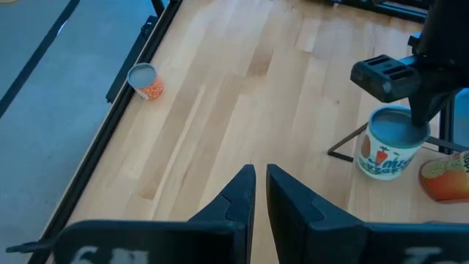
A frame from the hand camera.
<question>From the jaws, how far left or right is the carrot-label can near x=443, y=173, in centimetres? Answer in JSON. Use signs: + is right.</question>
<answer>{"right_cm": 27.3}</answer>
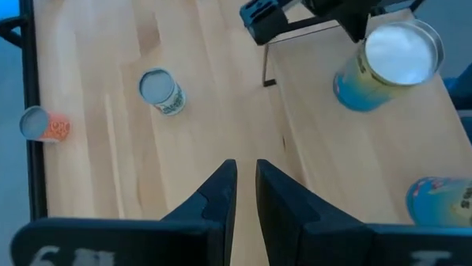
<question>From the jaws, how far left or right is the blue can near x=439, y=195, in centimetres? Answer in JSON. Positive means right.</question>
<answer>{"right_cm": 20.5}</answer>
